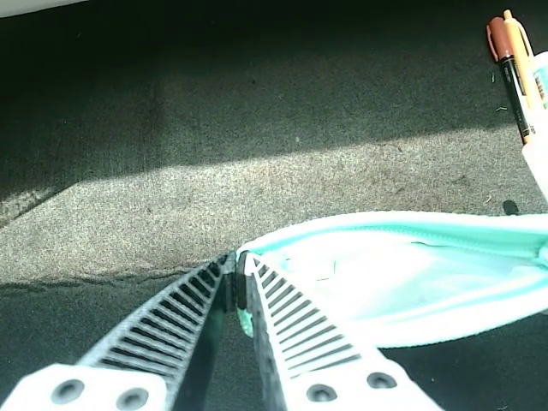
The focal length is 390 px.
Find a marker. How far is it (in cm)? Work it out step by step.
Position in the image: (497, 36)
Edge pixels: (492, 20), (528, 135)
Apparent size = sqrt((528 - 492)**2 + (135 - 20)**2) = 121 px
Actual size ~ 8.4 cm
Distance = focal length * actual size / apparent size = 390 * 8.4 / 121 = 27.1 cm
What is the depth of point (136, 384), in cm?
6.9
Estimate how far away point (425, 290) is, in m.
0.175
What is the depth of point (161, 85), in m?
0.296
